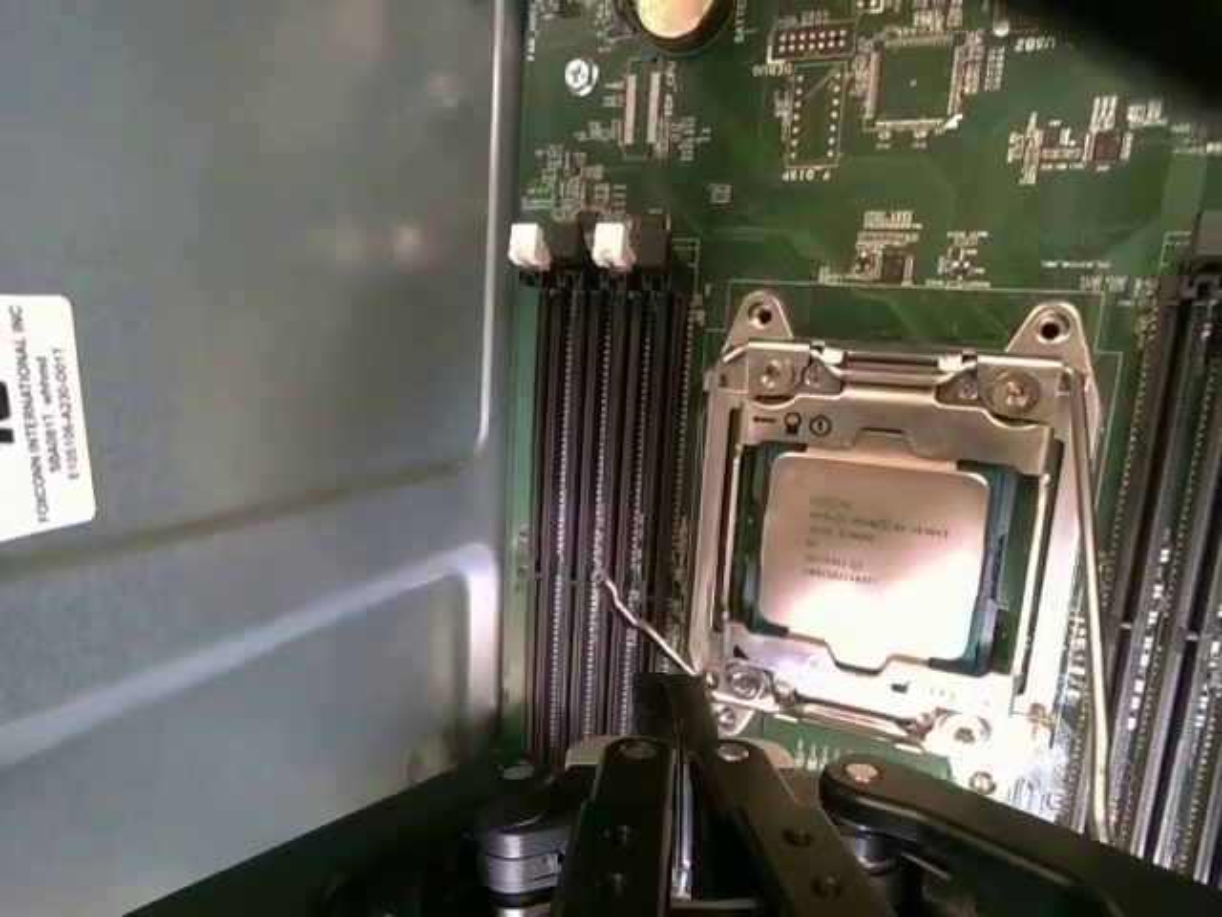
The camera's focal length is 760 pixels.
> I'm wondering whether the cpu is less wide than 10 centimetres.
Options: No | Yes
Yes
> Depth to the cpu, please.
Options: 27.5 centimetres | 15.3 centimetres
15.3 centimetres
